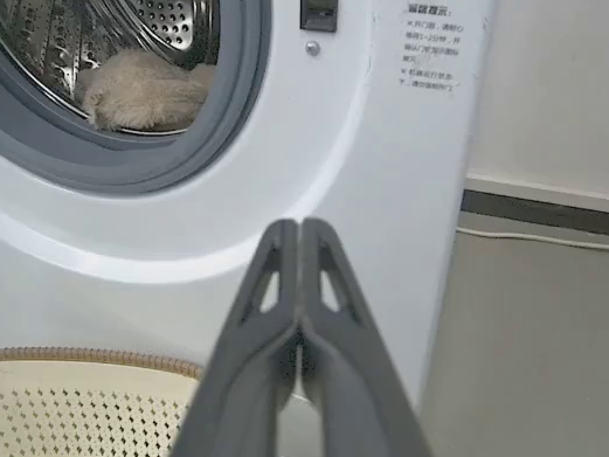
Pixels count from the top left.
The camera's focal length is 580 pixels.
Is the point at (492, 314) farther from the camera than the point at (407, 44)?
Yes.
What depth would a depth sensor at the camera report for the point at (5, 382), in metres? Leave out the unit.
0.561
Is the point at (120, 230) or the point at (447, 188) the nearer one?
point at (447, 188)
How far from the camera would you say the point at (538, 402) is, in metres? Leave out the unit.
0.694
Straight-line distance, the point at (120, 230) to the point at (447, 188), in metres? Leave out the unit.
0.290
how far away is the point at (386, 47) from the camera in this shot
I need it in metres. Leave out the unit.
0.312
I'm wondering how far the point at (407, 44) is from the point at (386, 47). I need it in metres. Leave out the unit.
0.012
